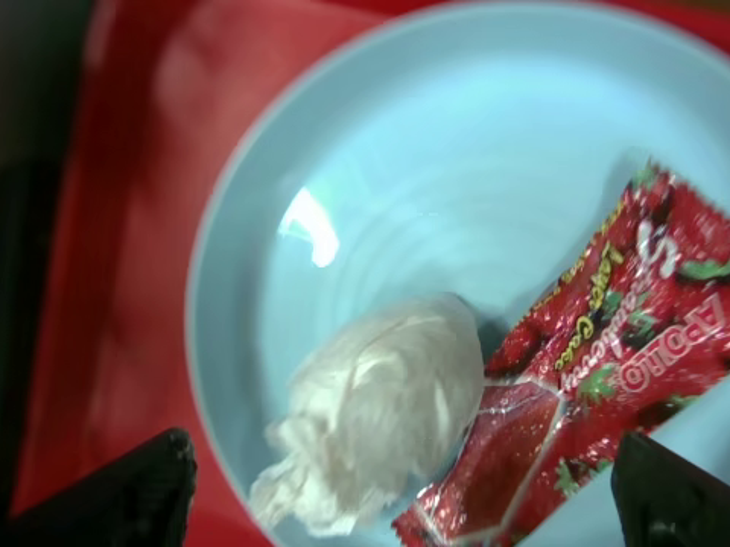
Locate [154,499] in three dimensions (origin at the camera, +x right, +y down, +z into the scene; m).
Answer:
(-0.034, 0.037, 0.083)

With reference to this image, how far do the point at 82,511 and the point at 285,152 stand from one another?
0.11 meters

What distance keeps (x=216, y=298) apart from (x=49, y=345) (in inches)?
2.91

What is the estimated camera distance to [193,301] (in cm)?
15.7

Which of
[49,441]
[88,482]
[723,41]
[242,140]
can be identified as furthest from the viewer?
[49,441]

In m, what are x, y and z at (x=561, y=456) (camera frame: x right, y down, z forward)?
(0.057, 0.053, 0.139)

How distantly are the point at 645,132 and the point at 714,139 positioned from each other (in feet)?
0.05

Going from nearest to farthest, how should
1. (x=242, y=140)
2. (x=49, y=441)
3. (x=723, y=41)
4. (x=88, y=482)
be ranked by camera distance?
(x=88, y=482), (x=723, y=41), (x=242, y=140), (x=49, y=441)

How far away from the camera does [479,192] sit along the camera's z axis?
0.15 metres

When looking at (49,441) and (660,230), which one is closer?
(660,230)

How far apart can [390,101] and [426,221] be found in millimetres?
37

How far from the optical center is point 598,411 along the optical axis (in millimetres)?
135

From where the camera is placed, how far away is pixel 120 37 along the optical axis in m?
0.17

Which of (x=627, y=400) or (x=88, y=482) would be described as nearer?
(x=88, y=482)

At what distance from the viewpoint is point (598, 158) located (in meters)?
0.13

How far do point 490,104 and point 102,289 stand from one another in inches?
6.00

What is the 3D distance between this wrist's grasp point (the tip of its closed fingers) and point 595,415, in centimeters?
7.1

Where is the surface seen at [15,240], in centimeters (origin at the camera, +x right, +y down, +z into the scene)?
(-12.1, -1.1, 18.0)

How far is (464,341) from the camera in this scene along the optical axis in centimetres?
14.4

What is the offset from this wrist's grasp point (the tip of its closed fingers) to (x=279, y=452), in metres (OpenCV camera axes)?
(-0.036, 0.026, 0.074)

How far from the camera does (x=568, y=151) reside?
137 millimetres

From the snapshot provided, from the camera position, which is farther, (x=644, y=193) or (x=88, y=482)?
(x=644, y=193)

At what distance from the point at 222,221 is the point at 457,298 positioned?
0.07 m

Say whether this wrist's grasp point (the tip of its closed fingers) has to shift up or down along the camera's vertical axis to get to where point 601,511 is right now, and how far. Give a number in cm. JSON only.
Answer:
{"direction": "down", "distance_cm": 3.9}

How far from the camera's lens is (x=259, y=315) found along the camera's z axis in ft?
0.55

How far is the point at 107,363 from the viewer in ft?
0.64

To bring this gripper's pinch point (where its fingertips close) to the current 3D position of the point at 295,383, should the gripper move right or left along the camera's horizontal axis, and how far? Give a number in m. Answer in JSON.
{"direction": "left", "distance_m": 0.029}
